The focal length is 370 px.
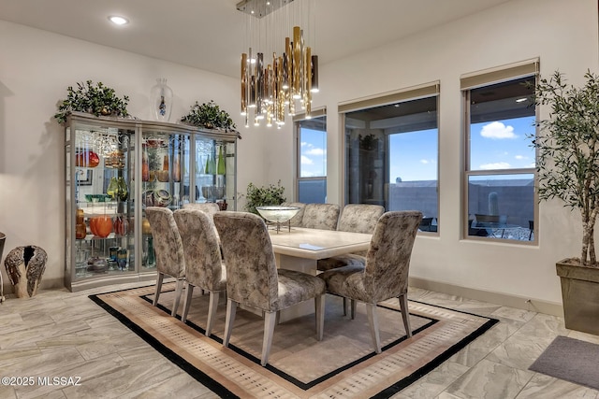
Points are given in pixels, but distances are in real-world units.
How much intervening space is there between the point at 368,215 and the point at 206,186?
2.50 metres

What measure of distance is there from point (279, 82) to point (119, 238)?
2.80 meters

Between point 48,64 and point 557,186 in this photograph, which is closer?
point 557,186

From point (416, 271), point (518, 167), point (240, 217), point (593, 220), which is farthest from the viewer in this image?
point (416, 271)

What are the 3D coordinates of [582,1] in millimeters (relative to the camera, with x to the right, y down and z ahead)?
(2348, -1645, 3088)

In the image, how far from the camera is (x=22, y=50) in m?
3.96

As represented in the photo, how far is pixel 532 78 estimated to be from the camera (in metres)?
3.46

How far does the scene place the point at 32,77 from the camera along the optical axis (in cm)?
402

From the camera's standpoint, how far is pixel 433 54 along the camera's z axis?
4023 millimetres

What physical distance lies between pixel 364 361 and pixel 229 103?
176 inches

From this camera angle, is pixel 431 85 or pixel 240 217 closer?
pixel 240 217

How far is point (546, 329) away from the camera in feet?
9.66

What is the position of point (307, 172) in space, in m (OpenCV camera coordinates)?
(0.12, -0.41, 5.59)

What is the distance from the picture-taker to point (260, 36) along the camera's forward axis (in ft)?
13.8

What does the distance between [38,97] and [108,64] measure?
2.90ft

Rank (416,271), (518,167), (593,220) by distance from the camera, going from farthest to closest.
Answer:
(416,271) → (518,167) → (593,220)

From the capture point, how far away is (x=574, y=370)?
7.48 feet

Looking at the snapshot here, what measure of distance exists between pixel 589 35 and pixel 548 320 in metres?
2.39

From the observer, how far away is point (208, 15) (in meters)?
3.69

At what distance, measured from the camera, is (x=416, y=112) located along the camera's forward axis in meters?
4.38

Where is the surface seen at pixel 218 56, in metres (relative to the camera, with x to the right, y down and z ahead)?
(-1.06, -1.87, 4.86)

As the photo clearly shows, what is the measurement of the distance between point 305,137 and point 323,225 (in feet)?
7.02

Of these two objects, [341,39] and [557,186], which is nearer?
[557,186]
